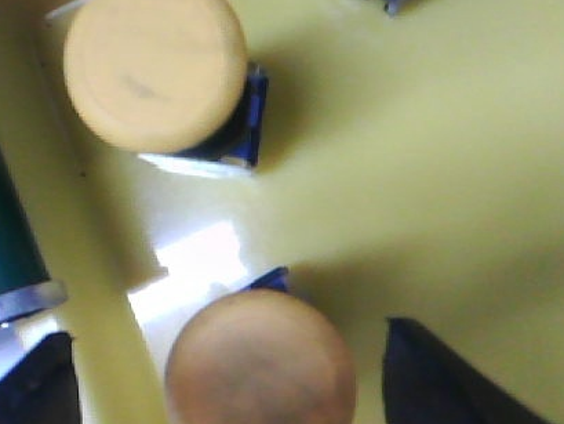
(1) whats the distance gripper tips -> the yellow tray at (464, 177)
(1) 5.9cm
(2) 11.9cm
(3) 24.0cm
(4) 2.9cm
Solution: 2
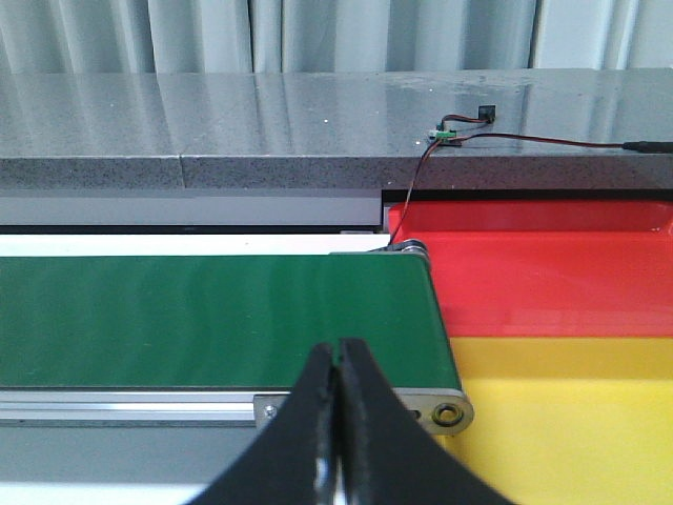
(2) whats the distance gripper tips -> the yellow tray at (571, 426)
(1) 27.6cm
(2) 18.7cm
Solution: 1
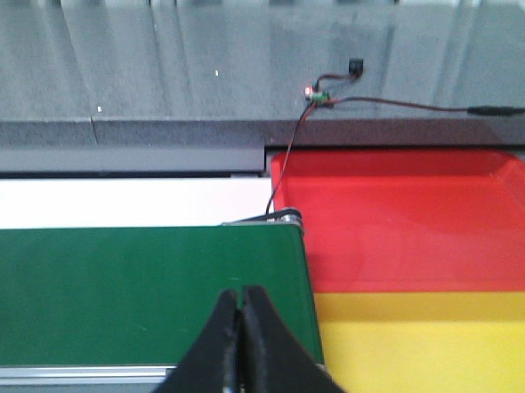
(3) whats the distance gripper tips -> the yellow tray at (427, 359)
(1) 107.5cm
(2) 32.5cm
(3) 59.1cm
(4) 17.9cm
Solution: 2
